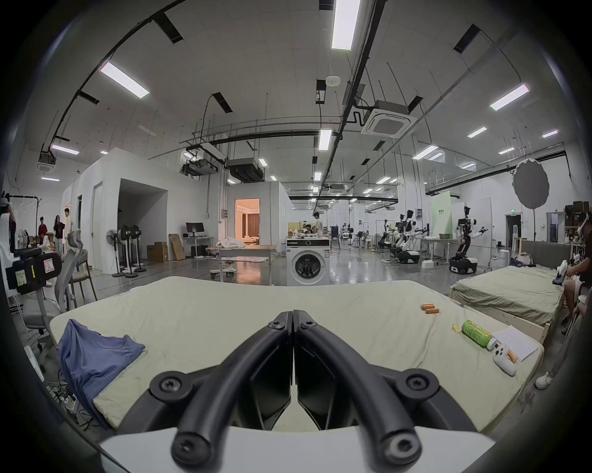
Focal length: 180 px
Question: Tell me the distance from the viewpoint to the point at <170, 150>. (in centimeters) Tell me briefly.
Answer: From the viewpoint of this photo, the point at <170, 150> is 642.7 cm away.

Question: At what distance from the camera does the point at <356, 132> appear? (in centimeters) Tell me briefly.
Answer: The distance between the lens and the point at <356, 132> is 667.6 cm.

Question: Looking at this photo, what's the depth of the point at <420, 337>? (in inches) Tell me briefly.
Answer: Along the camera's viewing axis, the point at <420, 337> is 18.5 in out.

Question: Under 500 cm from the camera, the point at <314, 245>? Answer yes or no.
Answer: Yes

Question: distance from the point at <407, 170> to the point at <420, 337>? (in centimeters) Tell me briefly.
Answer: A string stretched from the point at <407, 170> to the point at <420, 337> would measure 797.5 cm.

